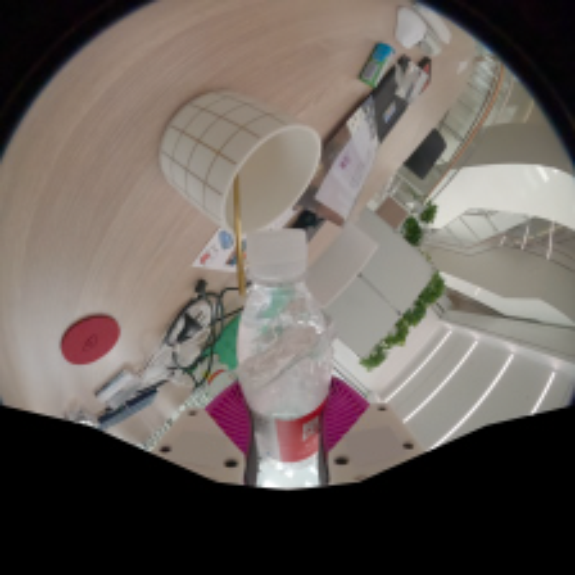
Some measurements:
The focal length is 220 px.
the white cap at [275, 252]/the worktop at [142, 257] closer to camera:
the white cap
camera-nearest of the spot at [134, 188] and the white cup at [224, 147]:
the white cup at [224, 147]
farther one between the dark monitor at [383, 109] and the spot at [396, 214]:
the spot at [396, 214]
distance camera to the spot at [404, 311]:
102.1 inches
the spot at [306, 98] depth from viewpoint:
6.5 inches
